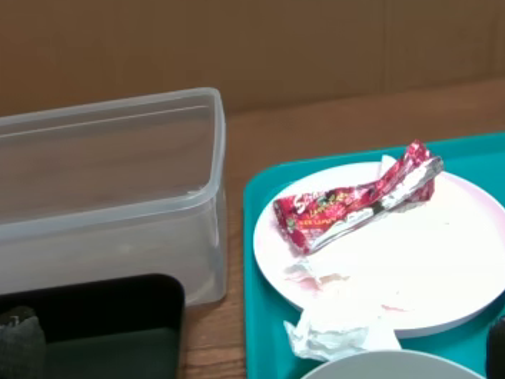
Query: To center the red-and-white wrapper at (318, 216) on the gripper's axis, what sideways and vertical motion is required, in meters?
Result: Right: 0.039 meters, down: 0.113 meters.
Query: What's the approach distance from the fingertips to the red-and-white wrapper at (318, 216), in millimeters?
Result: 228 millimeters.
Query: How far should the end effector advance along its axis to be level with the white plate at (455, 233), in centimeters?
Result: 22.0 centimeters.
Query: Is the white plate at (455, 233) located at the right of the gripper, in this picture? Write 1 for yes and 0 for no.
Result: 1
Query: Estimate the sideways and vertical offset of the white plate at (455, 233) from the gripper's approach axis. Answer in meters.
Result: Right: 0.141 meters, down: 0.124 meters.
